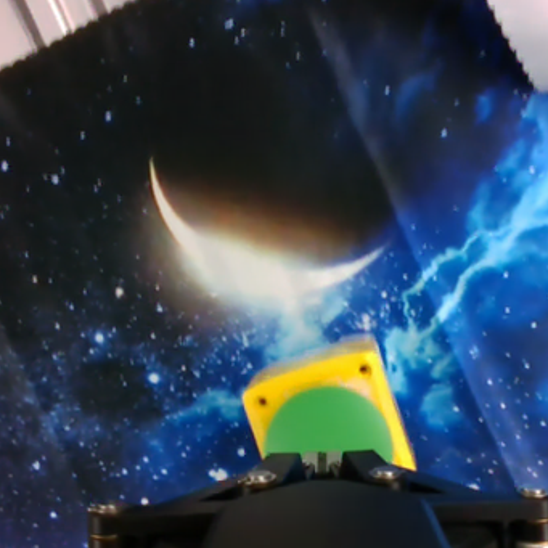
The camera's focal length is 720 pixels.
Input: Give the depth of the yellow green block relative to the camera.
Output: 32.7 cm
